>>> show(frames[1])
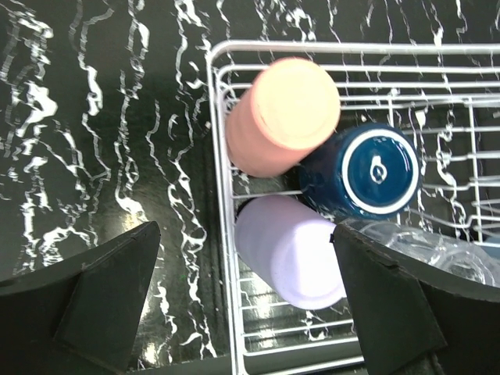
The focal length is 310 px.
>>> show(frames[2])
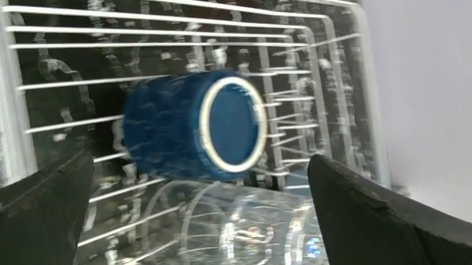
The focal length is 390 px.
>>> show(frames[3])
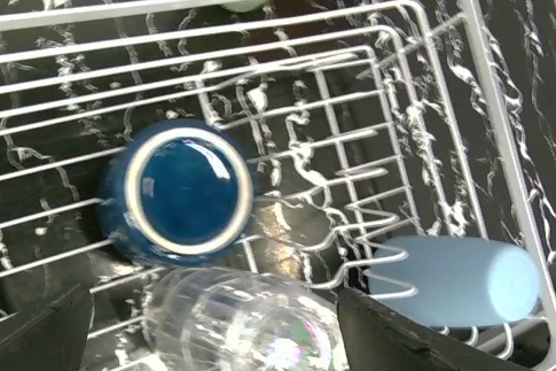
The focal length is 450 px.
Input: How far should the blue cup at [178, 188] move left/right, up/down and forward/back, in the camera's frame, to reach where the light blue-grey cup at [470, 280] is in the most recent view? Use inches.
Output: 7.6 in right; 2.2 in down; 2.1 in forward.
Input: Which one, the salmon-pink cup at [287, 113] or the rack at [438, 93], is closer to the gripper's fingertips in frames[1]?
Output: The salmon-pink cup.
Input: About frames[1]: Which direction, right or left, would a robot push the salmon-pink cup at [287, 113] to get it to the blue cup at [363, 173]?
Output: Right.
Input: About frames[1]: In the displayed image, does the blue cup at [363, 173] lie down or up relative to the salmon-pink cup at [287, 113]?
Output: Down.
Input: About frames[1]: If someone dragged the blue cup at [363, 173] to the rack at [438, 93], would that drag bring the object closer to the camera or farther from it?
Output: Farther.
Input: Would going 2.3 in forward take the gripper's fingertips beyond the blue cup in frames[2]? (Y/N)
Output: N.
